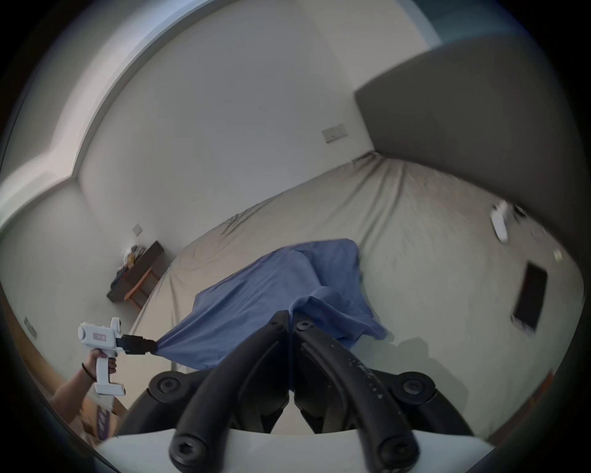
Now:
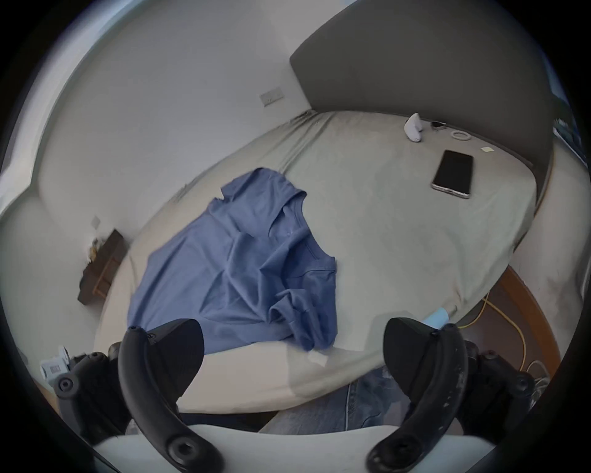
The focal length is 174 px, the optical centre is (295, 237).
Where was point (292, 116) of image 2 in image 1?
[354, 156]
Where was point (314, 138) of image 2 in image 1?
[391, 204]
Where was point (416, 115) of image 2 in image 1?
[504, 205]
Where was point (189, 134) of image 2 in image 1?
[245, 164]
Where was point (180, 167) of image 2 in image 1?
[233, 196]
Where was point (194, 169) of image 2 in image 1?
[248, 201]
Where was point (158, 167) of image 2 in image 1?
[210, 192]
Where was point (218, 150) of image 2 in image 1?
[275, 184]
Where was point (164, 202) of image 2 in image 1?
[212, 227]
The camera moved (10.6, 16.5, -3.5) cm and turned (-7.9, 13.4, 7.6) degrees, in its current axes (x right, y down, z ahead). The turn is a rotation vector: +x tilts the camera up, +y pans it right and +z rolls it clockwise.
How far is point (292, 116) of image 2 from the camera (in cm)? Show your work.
In image 1: (354, 156)
Lens distortion: too large to triangulate
Depth by eye: about 120.9 cm
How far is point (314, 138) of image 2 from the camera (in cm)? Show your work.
In image 1: (391, 204)
Lens distortion: too large to triangulate
Depth by eye: about 62.5 cm
